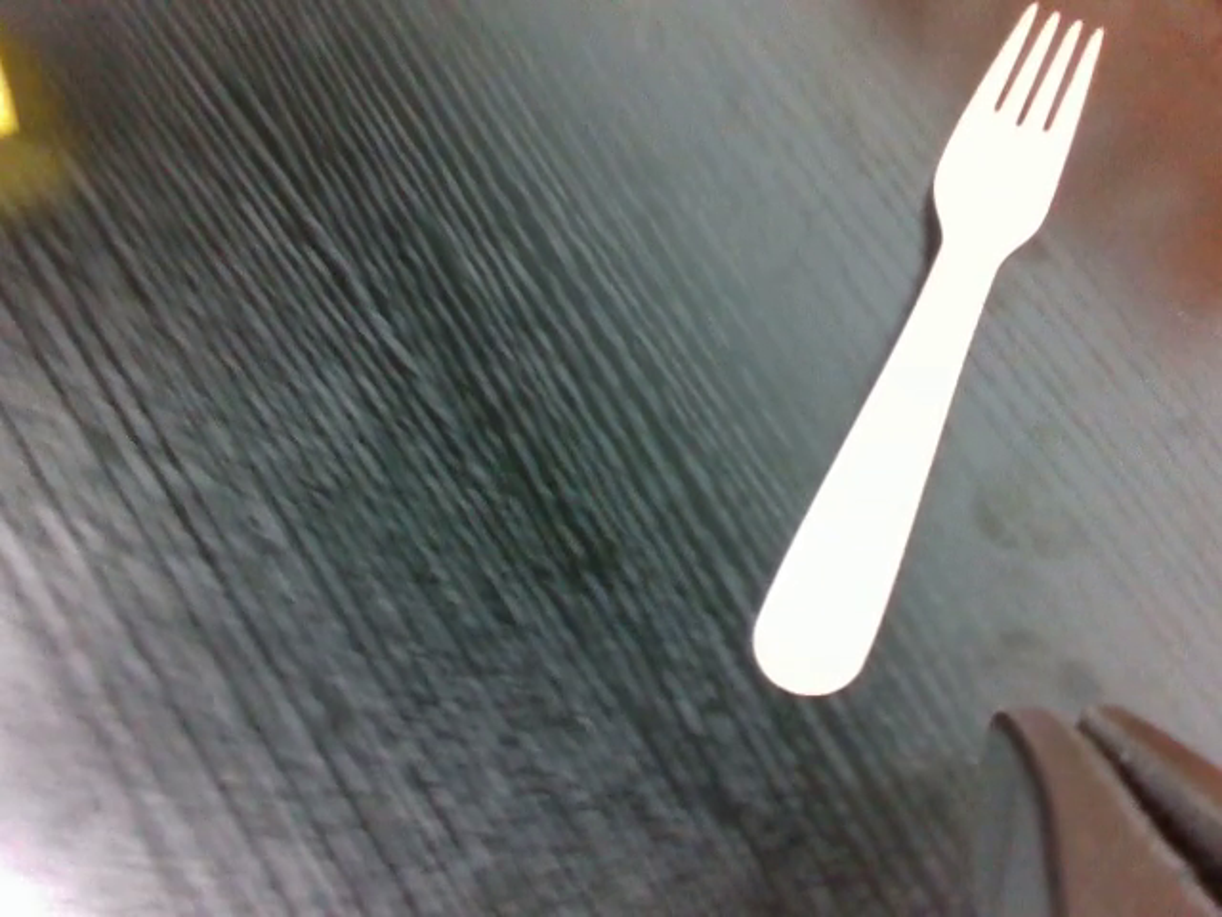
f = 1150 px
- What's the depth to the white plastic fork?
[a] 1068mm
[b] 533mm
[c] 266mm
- c
